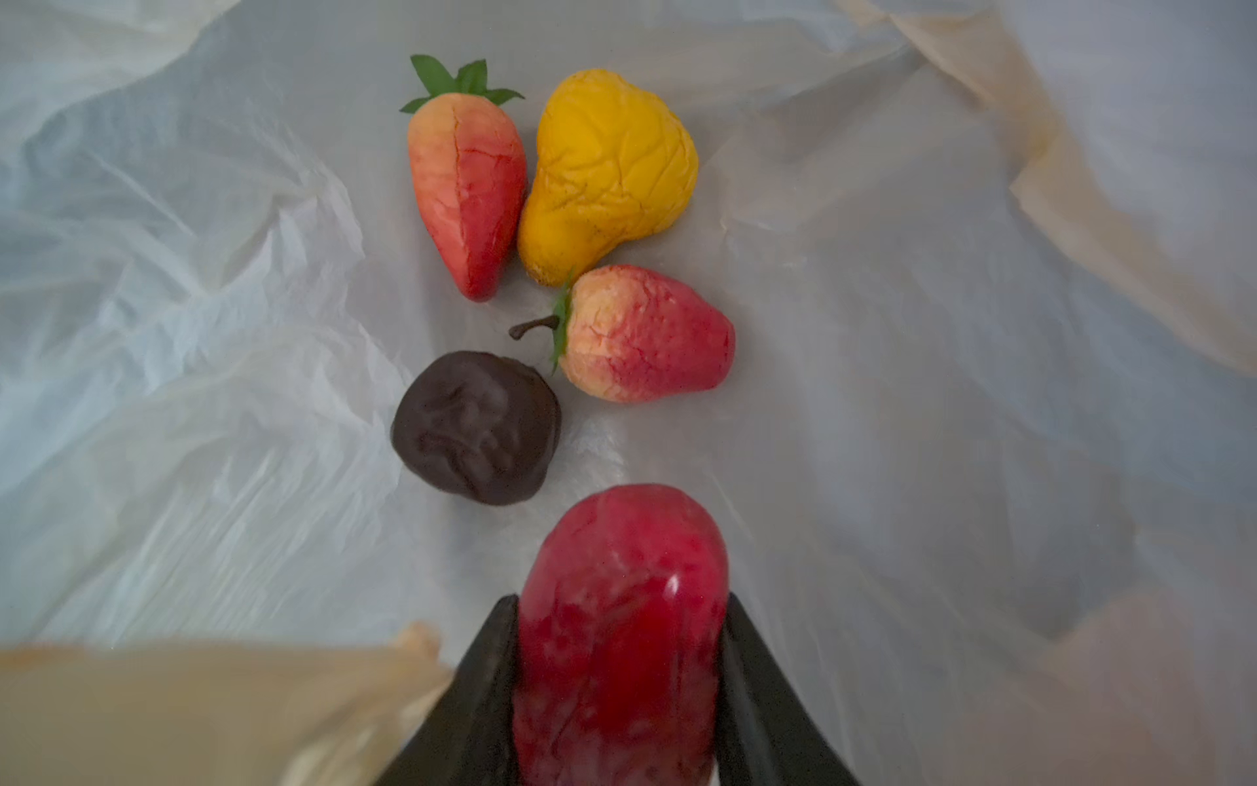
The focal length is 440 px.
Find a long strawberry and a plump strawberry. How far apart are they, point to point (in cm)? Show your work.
Long strawberry: at (465, 184), depth ≈ 16.5 cm
Plump strawberry: at (647, 333), depth ≈ 16.2 cm
Difference across the image ≈ 8.5 cm
Depth difference = 16.5 − 16.2 = 0.3 cm
Total distance = √(difference across the image² + depth difference²) = √(8.5² + 0.3²) = 8.5 cm
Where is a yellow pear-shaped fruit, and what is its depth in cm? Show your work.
Position in the image: (606, 174)
Edge pixels: (536, 170), (689, 200)
Span in pixels = √((689 − 536)² + (200 − 170)²) = 156 px
Physical span ≈ 6.1 cm
Depth = focal length × physical span ÷ span in pixels = 440 × 6.1 ÷ 156 = 17.2 cm
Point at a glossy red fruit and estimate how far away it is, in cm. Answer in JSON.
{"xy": [622, 544], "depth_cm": 7.6}
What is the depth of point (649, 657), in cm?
7.0
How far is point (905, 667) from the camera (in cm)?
17.8
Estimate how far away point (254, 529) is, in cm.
20.0
